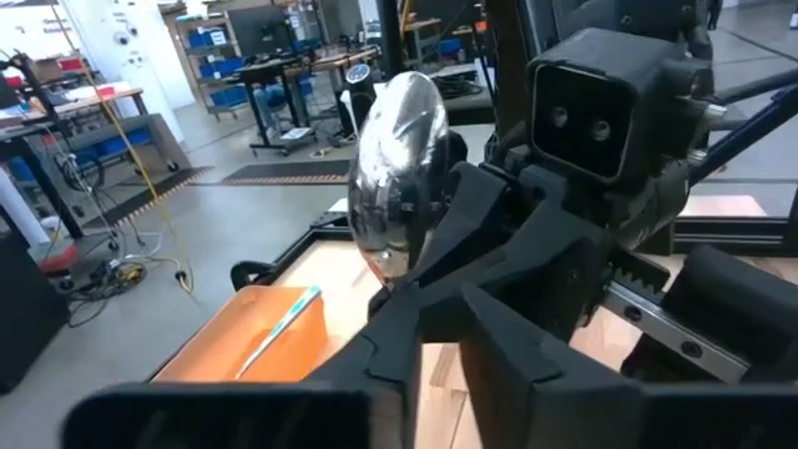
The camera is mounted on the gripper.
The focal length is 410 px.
left or right the bowl seen at <398, 175> = left
fingertip plane to the bowl seen at <398, 175> (centimeters) = 6.5
